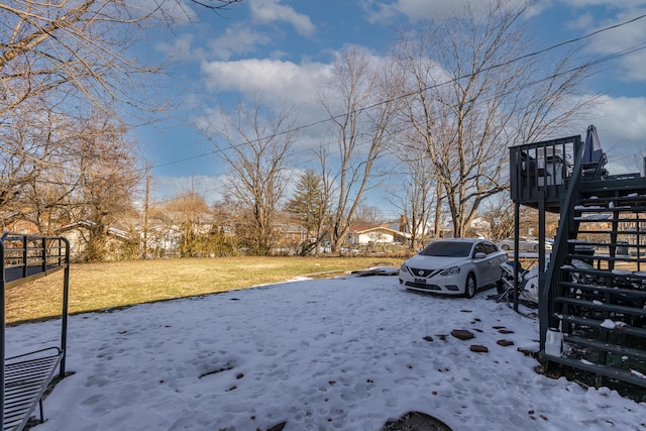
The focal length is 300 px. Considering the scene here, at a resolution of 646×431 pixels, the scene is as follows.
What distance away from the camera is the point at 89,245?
16.5 meters

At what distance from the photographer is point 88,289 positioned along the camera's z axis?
28.0ft

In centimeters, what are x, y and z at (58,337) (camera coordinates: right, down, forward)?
(-394, 181, 451)

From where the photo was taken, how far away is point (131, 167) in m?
14.9

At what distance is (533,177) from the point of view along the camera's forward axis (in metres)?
5.77

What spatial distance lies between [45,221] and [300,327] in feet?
54.1

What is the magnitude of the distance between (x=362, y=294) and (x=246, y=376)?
4.73 metres

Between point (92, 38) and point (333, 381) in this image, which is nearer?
point (333, 381)

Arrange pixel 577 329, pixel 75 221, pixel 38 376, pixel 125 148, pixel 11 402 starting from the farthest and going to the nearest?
1. pixel 75 221
2. pixel 125 148
3. pixel 577 329
4. pixel 38 376
5. pixel 11 402

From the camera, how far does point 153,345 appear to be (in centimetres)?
425

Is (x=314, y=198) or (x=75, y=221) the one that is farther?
(x=314, y=198)

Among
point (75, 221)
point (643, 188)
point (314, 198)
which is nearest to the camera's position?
point (643, 188)

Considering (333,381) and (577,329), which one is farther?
(577,329)

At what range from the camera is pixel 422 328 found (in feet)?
16.2

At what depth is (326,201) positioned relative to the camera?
24.0 meters

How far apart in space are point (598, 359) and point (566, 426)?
179 cm

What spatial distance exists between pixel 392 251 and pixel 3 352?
24.2 metres

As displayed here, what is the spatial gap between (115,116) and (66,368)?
3.61 m

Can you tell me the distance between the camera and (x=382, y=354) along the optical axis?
153 inches

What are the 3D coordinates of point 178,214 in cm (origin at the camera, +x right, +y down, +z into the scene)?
(-954, -7, 1998)

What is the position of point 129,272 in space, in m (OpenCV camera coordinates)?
(-7.85, 2.30, 12.32)

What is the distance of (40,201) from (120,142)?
405cm

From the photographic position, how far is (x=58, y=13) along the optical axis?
13.6 ft
